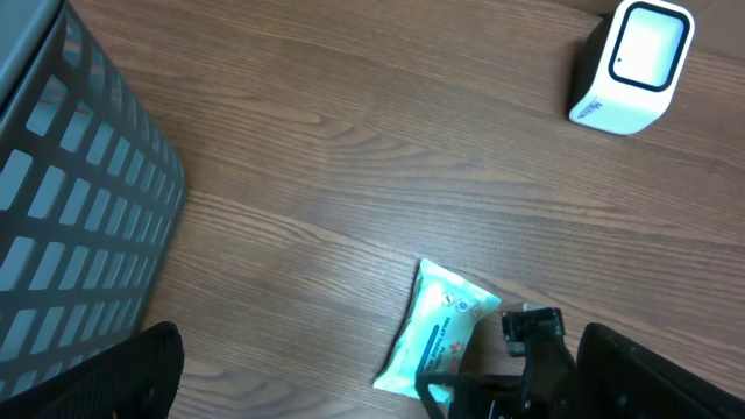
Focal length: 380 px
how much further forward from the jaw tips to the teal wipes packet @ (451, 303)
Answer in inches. 8.8
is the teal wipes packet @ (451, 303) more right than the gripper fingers Yes
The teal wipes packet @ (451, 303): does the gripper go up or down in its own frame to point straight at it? down
